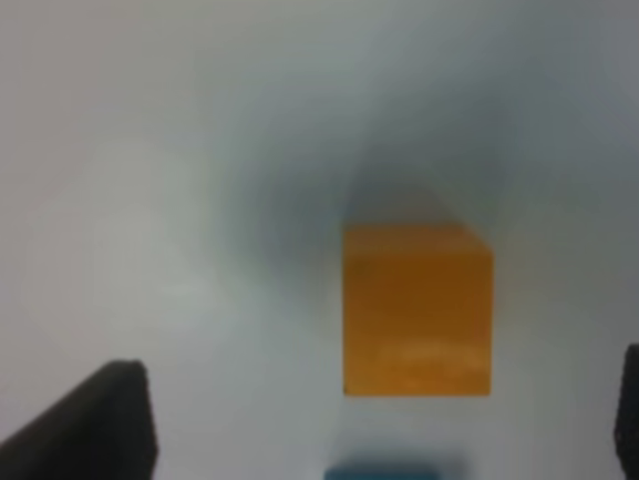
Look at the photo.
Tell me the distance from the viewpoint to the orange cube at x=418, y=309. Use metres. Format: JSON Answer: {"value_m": 0.18}
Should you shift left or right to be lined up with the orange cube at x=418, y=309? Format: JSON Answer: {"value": "right"}
